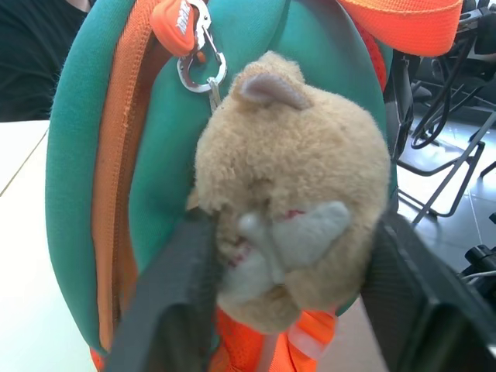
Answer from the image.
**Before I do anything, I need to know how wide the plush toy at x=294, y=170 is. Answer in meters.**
About 0.050 m.

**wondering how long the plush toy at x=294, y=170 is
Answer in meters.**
About 0.072 m.

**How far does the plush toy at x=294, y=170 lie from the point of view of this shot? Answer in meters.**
About 0.075 m.

